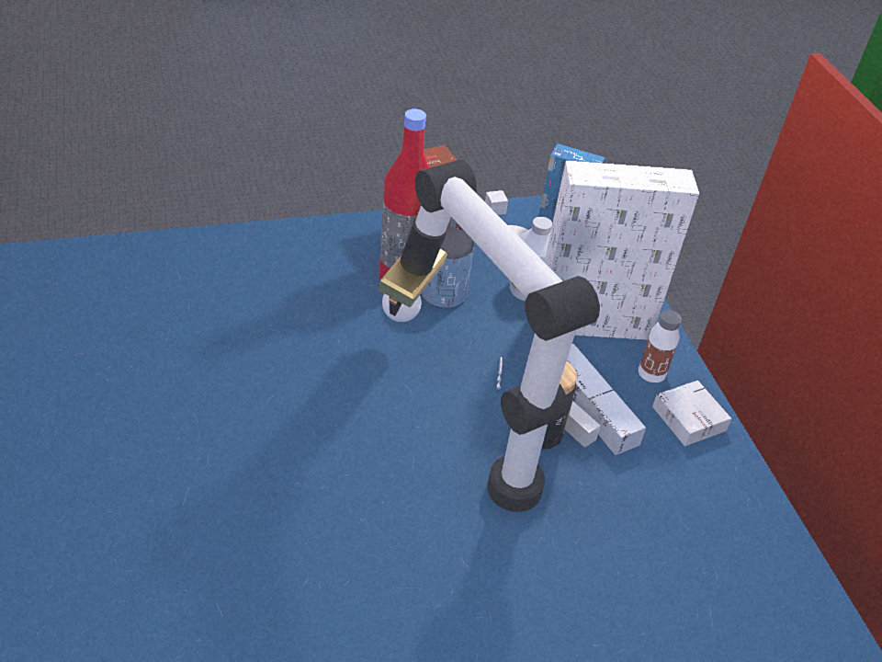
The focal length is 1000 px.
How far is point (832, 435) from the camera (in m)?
1.831
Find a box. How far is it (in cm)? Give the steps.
Location: (691, 413)
Edge pixels: (672, 389), (711, 436)
Size in pixels = √((711 − 672)² + (436 − 389)²) = 61 px
Actual size ≈ 8.6 cm
Depth = focal length × actual size / size in pixels = 1000 × 8.6 / 61 = 141.0 cm
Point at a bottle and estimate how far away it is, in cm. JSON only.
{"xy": [661, 347], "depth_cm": 144.6}
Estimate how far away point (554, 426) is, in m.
1.344
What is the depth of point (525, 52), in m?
4.015
